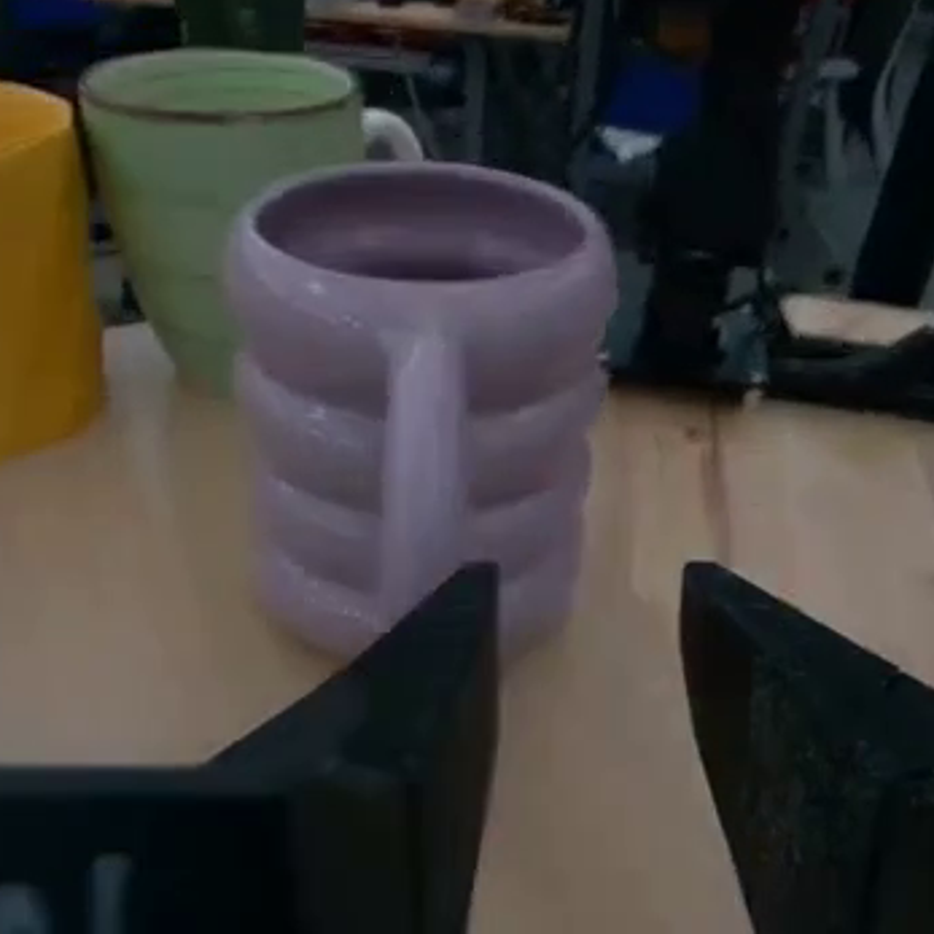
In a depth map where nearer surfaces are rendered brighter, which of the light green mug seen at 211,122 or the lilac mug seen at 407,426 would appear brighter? the lilac mug
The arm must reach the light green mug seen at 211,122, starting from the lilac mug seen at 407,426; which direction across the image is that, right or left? left
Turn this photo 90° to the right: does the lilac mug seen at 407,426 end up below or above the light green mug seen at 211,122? below
